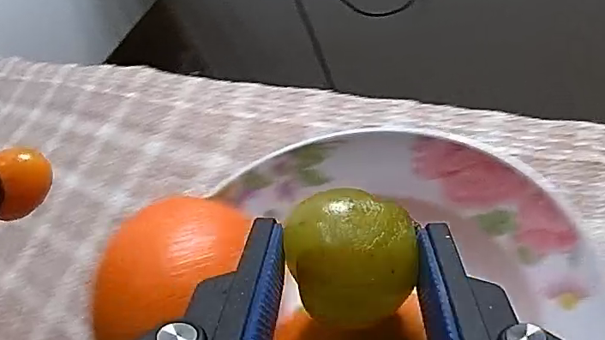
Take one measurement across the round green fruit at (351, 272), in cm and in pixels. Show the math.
Actual span ≈ 3.3 cm
Endpoints: (351, 188), (351, 329)
Span in the image = 329 - 188 = 141 px
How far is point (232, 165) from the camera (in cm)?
27.3
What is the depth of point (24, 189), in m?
0.141
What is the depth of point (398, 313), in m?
0.131
